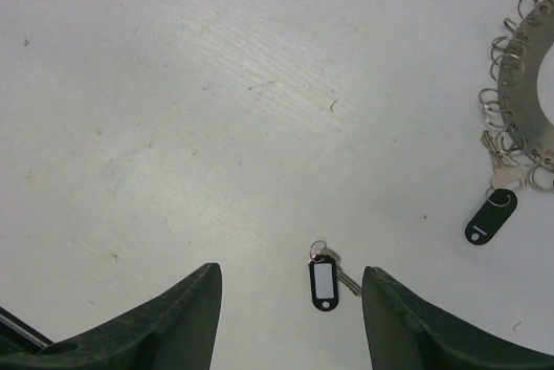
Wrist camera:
Which lateral side of the fingertips, as seen in the photo, is the black tag near <501, 205> on?
Answer:
right
Would the small silver key near <507, 177> be too far away for the gripper fingertips to reach if they can move at most 49 centimeters in a straight line? (Y/N)
Answer:
N
